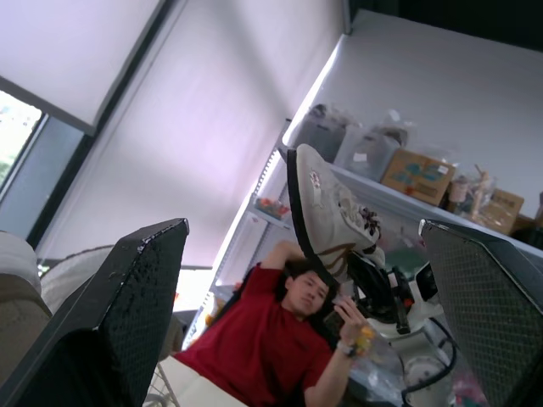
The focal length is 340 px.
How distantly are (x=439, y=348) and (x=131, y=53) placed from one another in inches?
43.11

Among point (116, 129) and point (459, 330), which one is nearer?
point (459, 330)

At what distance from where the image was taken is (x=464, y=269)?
0.081 m

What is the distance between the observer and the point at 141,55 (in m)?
1.059

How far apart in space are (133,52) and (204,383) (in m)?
0.956

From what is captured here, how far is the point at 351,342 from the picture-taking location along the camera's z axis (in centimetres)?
102.9

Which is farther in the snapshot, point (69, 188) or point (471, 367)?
point (69, 188)

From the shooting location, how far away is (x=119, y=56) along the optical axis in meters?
1.000

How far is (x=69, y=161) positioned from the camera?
1030mm

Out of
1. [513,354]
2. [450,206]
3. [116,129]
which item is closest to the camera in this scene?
[513,354]

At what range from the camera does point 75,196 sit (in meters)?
1.066

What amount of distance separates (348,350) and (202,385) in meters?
0.502

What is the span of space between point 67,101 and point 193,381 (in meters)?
0.805

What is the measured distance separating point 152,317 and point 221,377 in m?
0.951

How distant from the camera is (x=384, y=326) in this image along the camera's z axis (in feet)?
1.352

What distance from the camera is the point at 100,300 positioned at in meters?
0.061

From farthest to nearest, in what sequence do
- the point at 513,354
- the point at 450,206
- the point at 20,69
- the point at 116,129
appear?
the point at 450,206 → the point at 116,129 → the point at 20,69 → the point at 513,354

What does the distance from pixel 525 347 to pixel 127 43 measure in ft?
3.868

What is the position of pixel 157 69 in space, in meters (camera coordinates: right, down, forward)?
(-0.395, -0.458, 1.137)

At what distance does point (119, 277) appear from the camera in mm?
66

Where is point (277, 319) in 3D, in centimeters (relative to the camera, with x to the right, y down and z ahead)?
(1.3, 43.4, 125.9)

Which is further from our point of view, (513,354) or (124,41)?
(124,41)

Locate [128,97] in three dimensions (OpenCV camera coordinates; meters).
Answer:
(-0.465, -0.339, 1.071)
